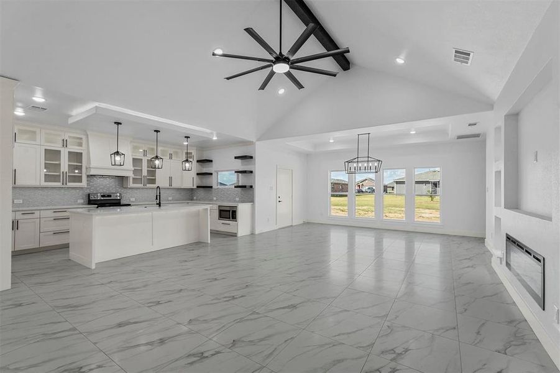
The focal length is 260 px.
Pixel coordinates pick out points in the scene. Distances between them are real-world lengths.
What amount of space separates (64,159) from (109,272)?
11.6 feet

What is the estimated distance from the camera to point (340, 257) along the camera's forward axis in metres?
5.00

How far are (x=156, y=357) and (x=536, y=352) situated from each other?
3.00 meters

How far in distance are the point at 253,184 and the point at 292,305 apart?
497 cm

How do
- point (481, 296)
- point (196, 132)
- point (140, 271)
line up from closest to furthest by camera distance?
point (481, 296), point (140, 271), point (196, 132)

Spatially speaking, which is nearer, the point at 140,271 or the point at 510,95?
the point at 510,95

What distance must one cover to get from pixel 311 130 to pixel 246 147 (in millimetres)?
2249

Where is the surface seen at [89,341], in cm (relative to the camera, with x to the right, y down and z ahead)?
(-161, 131, 219)

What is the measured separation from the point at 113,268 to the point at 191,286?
1.69m

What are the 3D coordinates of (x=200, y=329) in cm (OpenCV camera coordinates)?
(-73, 131, 239)

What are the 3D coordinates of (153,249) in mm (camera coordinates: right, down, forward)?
(-2593, 1296, 5340)

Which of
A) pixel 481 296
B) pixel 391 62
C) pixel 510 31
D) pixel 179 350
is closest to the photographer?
pixel 179 350

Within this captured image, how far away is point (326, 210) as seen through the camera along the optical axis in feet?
32.2

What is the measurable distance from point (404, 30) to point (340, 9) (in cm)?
99

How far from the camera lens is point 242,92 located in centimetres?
559

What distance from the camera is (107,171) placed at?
6438 millimetres

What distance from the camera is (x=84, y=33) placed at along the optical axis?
3.23 meters

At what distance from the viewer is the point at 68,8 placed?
2.91m

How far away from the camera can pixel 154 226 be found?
17.6 ft

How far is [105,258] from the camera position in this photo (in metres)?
4.59

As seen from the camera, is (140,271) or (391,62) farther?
(391,62)

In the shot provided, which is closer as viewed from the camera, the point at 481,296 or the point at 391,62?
the point at 481,296

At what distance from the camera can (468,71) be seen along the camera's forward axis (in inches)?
147
